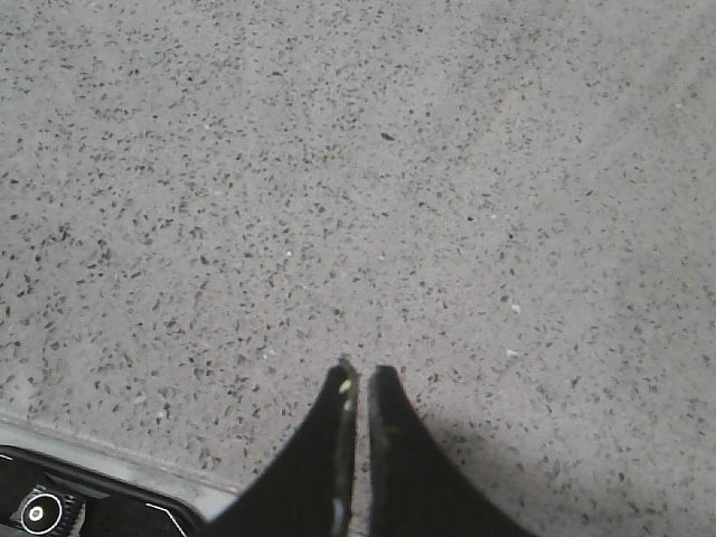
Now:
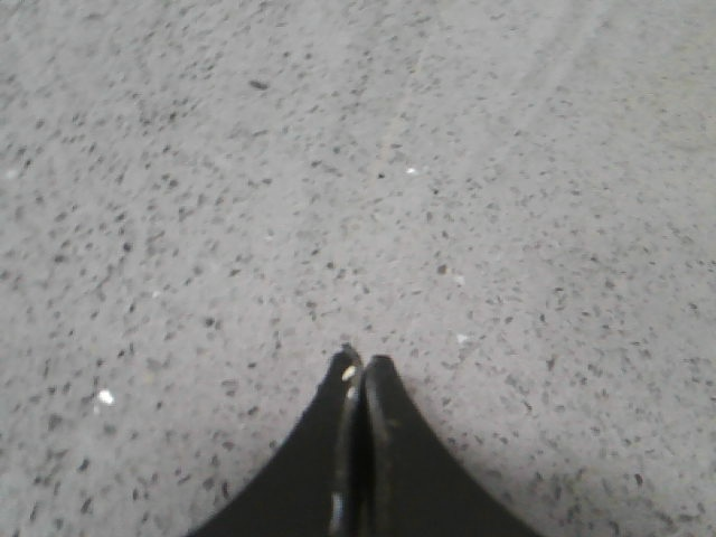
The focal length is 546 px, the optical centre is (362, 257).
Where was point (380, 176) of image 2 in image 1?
[470, 218]
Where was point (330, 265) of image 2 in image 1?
[422, 283]
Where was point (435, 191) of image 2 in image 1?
[510, 236]
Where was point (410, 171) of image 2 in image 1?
[493, 217]
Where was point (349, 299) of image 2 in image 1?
[432, 310]
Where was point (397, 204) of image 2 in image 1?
[479, 242]
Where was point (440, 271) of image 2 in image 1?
[503, 299]
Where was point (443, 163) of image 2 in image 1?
[521, 213]
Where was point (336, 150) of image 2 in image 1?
[438, 194]
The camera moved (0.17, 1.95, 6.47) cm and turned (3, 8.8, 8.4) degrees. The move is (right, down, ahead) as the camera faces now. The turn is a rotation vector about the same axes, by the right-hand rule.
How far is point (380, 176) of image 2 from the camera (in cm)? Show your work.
In image 1: (470, 218)
Lens distortion: small
Without the rotation = (470, 218) rotated by (-3, -8.8, -8.4) degrees = (380, 238)
Shift in y = 238 - 176 = 62 px
Pixels from centre = 238 - 257 = -19 px
Depth = (focal length * move down - pixels from centre * move ahead) / shift = (546 * 1.95 - (-19) * 6.47) / 62 = (1064.7 - (-122.93)) / 62 = 1187.63 / 62 = 19.2 cm
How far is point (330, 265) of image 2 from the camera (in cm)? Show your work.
In image 1: (422, 283)
Lens distortion: small
Without the rotation = (422, 283) rotated by (-3, -8.8, -8.4) degrees = (343, 309)
Shift in y = 309 - 265 = 44 px
Pixels from centre = 309 - 257 = 52 px
Depth = (focal length * move down - pixels from centre * move ahead) / shift = (546 * 1.95 - 52 * 6.47) / 44 = (1064.7 - 336.44) / 44 = 728.26 / 44 = 16.6 cm
